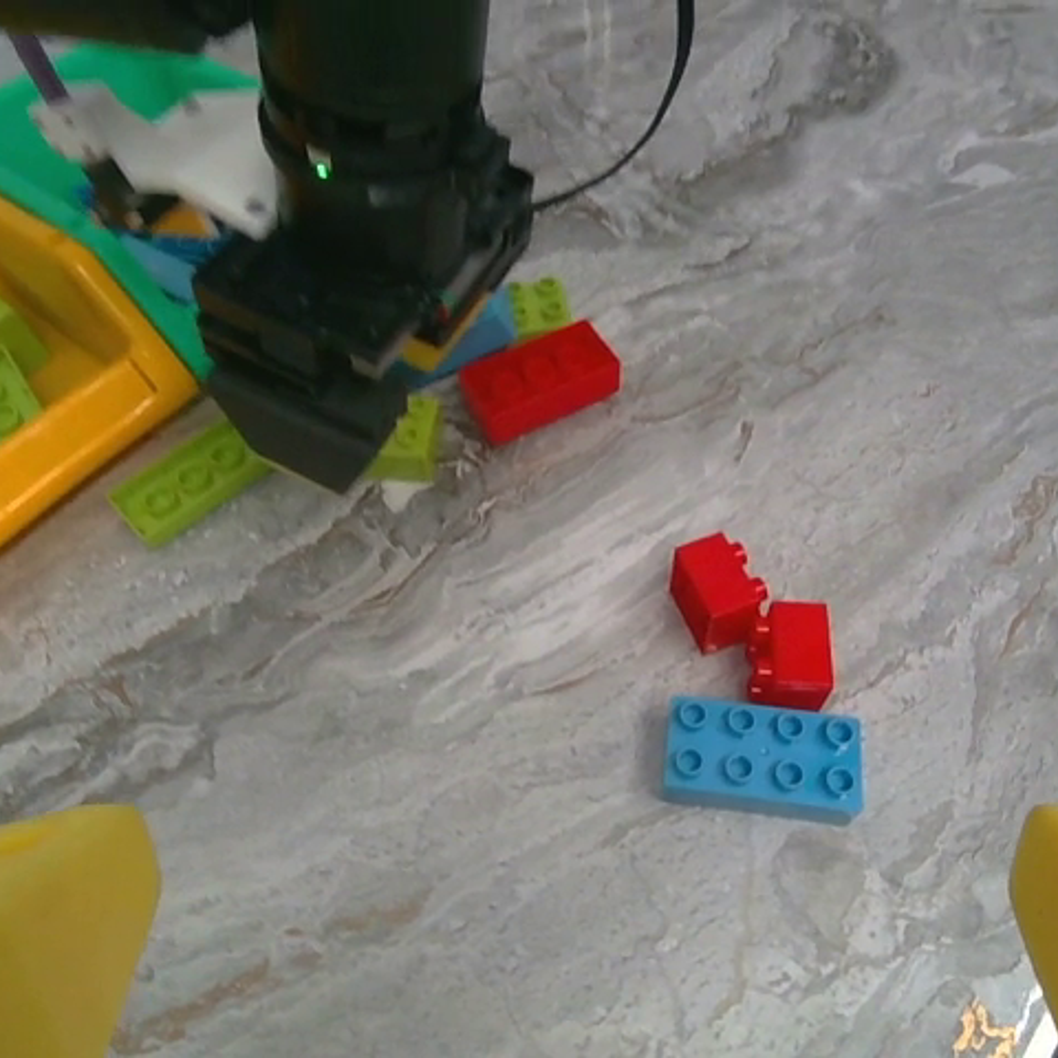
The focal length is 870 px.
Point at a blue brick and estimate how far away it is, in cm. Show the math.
Position in the image: (746, 759)
Edges: (666, 746), (861, 773)
Size in pixels = sqrt((861 - 666)^2 + (773 - 746)^2) = 197 px
Real size ≈ 6.2 cm
Distance from the camera = focal length * real size / size in pixels = 870 * 6.2 / 197 = 27.4 cm
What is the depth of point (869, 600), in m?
0.33
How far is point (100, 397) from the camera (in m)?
0.35
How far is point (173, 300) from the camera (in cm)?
39.0
